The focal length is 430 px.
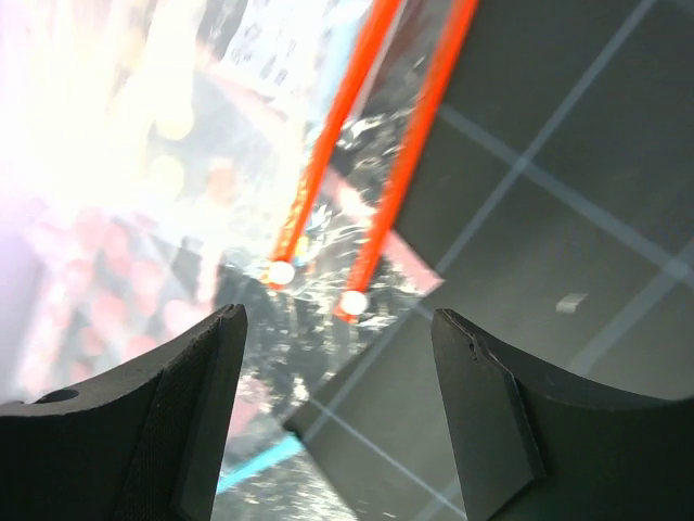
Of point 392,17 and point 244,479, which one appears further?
point 244,479

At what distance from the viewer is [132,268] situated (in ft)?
1.083

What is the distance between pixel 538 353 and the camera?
0.267 m

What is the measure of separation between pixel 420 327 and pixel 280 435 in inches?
5.64

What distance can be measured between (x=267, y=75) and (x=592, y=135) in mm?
195

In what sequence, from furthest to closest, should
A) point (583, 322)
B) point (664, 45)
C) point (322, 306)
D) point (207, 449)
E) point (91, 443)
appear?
1. point (322, 306)
2. point (583, 322)
3. point (664, 45)
4. point (207, 449)
5. point (91, 443)

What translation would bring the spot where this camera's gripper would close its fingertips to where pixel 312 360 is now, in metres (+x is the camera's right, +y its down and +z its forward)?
(-0.022, 0.053, 0.160)

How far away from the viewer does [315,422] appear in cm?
32.3

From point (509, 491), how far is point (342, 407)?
0.242m

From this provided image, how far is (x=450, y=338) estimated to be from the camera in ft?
0.406

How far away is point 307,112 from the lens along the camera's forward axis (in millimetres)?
266

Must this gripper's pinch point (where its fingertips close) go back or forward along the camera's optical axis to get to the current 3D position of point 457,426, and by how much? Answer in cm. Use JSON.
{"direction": "back", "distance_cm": 2.9}

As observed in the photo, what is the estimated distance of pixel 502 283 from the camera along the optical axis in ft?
0.864

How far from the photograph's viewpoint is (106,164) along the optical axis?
0.317 m

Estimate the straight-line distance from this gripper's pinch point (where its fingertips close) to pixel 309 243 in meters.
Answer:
0.143

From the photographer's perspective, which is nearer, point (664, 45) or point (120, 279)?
point (664, 45)

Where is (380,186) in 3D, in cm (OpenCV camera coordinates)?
(2.0, -4.8, 26.6)

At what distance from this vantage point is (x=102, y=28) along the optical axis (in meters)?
0.279

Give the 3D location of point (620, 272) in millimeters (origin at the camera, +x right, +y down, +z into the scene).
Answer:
(158, 6, 244)

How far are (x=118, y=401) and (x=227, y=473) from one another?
31.9 cm

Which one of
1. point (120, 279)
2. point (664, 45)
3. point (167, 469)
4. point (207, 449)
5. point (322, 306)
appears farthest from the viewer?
point (120, 279)

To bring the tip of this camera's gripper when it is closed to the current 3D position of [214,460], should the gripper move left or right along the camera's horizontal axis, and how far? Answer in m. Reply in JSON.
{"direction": "left", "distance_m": 0.032}

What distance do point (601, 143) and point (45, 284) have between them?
0.435m

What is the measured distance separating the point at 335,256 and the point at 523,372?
0.204 meters

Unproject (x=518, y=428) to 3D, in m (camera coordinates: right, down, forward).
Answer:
(0.031, 0.030, 0.077)

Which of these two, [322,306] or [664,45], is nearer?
[664,45]

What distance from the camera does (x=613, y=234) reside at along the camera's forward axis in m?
0.241
